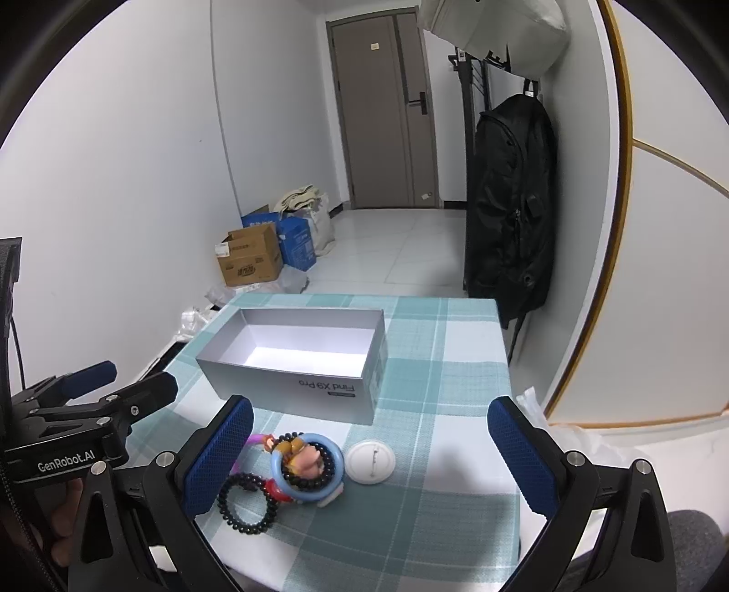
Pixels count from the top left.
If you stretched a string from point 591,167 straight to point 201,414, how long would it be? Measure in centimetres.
57.5
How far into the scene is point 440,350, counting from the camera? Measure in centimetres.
31.0
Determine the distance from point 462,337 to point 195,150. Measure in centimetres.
131.8
